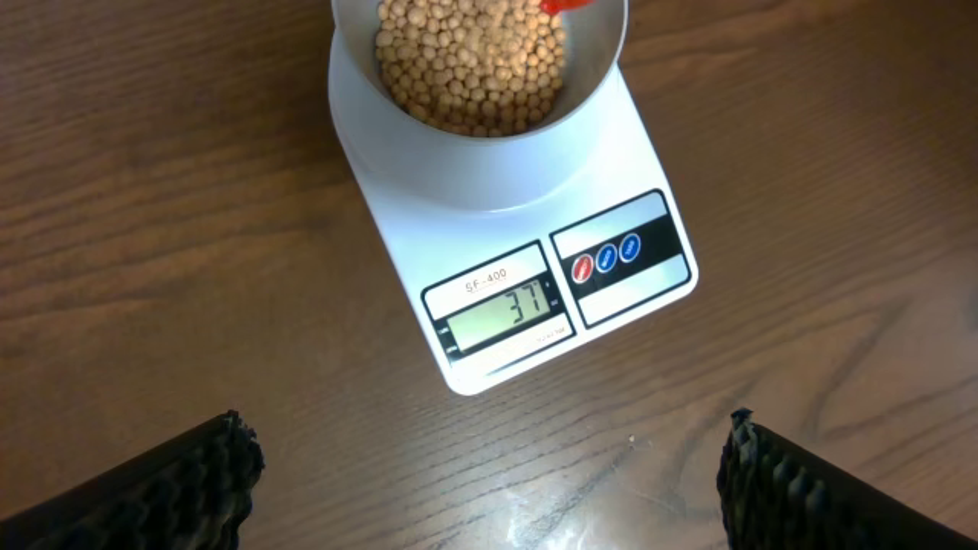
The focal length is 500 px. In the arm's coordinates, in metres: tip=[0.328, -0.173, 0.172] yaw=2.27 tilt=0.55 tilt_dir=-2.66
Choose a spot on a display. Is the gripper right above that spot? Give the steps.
Display: pixel (517, 306)
Spot straight below the gripper: (449, 366)
Gap right in the image: about 0.035 m
Gap up in the image: about 0.031 m
Image right, in the arm's axes = (cos(yaw), sin(yaw)) = (cos(2.27), sin(2.27)) = (-0.644, 0.765)
Image up, in the arm's axes = (-sin(yaw), cos(yaw)) = (-0.765, -0.644)
Move = gap right * image right + gap up * image up = 0.035 * (-0.644, 0.765) + 0.031 * (-0.765, -0.644) = (-0.046, 0.007) m
New position = tip + move = (0.328, -0.173) + (-0.046, 0.007) = (0.282, -0.166) m
Distance to move = sqrt((-0.046)^2 + 0.007^2) = 0.047 m
Lined up (within 0.02 m)? 0.047 >= 0.02, so no
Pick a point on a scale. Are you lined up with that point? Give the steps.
Scale: pixel (535, 274)
Spot straight below the gripper: (449, 366)
Gap right in the image: about 0.044 m
Gap up in the image: about 0.048 m
Image right, in the arm's axes = (cos(yaw), sin(yaw)) = (cos(2.27), sin(2.27)) = (-0.644, 0.765)
Image up, in the arm's axes = (-sin(yaw), cos(yaw)) = (-0.765, -0.644)
Move = gap right * image right + gap up * image up = 0.044 * (-0.644, 0.765) + 0.048 * (-0.765, -0.644) = (-0.065, 0.003) m
New position = tip + move = (0.328, -0.173) + (-0.065, 0.003) = (0.263, -0.170) m
Distance to move = sqrt((-0.065)^2 + 0.003^2) = 0.065 m
Lined up (within 0.02 m)? 0.065 >= 0.02, so no
